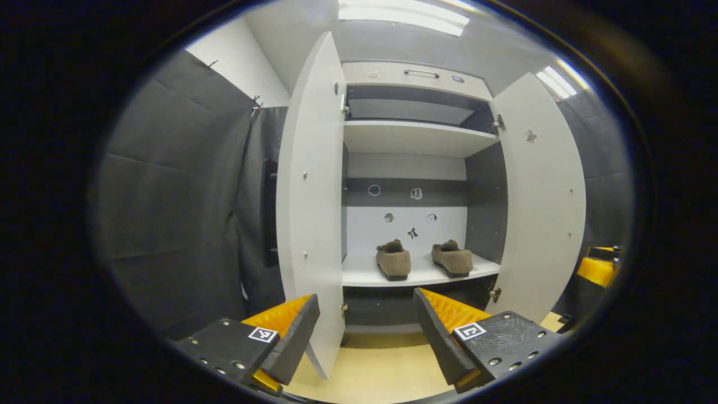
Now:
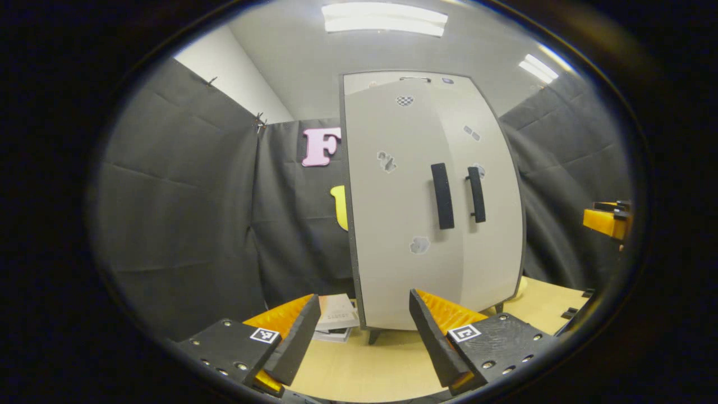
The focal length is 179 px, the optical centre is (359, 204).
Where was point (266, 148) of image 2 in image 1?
[257, 132]
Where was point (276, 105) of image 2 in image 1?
[277, 88]
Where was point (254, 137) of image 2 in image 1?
[248, 120]
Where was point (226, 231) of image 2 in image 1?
[208, 217]
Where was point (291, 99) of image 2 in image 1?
[294, 82]
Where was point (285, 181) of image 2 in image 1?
[272, 168]
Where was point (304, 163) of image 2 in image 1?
hidden
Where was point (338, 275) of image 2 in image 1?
hidden
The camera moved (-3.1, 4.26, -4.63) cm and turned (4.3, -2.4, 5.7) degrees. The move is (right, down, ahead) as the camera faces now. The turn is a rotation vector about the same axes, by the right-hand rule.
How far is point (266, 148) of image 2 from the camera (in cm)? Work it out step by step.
In image 1: (257, 132)
Lens distortion: too large to triangulate
Depth ≈ 111.3 cm
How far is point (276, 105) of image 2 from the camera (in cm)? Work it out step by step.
In image 1: (277, 88)
Lens distortion: too large to triangulate
Depth ≈ 224.6 cm
